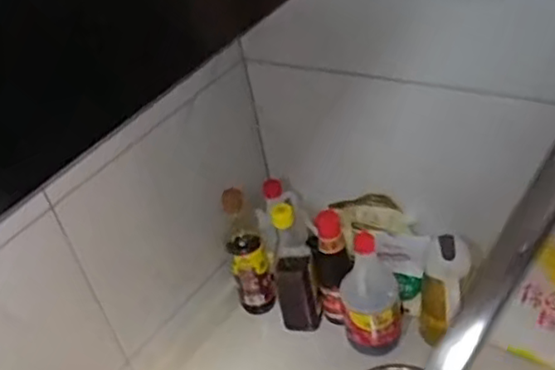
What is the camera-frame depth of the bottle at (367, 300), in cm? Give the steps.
Opposite edges: (358, 231), (381, 355)
Real size parallel to the image plane ≈ 20.3 cm
Size in pixels = sqrt((381 - 358)^2 + (355 - 231)^2) = 126 px
Focal length ≈ 660 px
Distance from the camera = focal length * real size / size in pixels = 660 * 20.3 / 126 = 106.3 cm
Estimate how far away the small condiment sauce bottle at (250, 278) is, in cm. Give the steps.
Opposite edges: (242, 231), (261, 314)
Real size parallel to the image plane ≈ 15.4 cm
Size in pixels = sqrt((261 - 242)^2 + (314 - 231)^2) = 85 px
Distance from the camera = focal length * real size / size in pixels = 660 * 15.4 / 85 = 119.6 cm
